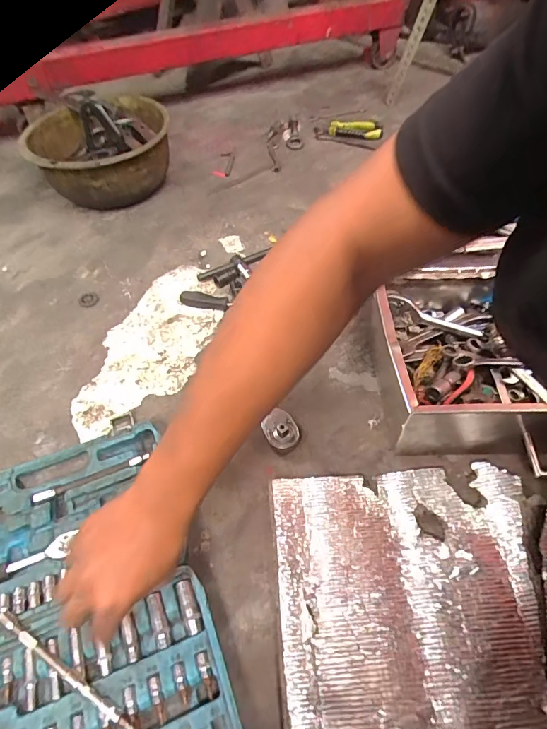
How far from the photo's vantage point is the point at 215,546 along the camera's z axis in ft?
1.612

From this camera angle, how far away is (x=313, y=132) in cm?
108.5

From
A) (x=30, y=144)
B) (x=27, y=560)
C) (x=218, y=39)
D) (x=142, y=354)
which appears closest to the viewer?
(x=27, y=560)

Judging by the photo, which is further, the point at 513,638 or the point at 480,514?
the point at 480,514

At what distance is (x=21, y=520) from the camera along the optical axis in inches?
19.45

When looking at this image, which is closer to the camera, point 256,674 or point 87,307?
point 256,674

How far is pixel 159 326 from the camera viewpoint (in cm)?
70.3

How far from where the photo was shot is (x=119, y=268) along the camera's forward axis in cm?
78.3

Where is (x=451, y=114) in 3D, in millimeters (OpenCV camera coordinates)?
(84, -119, 198)

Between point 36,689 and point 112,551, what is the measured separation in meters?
0.201

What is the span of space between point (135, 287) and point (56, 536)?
435 millimetres

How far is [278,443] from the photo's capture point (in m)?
0.546

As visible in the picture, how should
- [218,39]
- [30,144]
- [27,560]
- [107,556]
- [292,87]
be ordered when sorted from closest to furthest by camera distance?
[107,556] < [27,560] < [30,144] < [218,39] < [292,87]

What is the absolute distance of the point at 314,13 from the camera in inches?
44.72

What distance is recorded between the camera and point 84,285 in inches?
29.91

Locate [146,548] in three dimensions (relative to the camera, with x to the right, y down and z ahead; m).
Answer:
(-0.102, 0.148, 0.334)

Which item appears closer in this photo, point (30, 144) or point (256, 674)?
point (256, 674)

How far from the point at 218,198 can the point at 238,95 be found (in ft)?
1.920

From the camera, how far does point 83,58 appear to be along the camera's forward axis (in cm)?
117.4

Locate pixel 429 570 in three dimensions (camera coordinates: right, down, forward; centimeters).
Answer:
(17.0, 22.4, 45.3)

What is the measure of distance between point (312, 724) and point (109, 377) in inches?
19.75

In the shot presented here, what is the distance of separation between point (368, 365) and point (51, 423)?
476 mm

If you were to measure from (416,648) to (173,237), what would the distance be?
2.515 ft
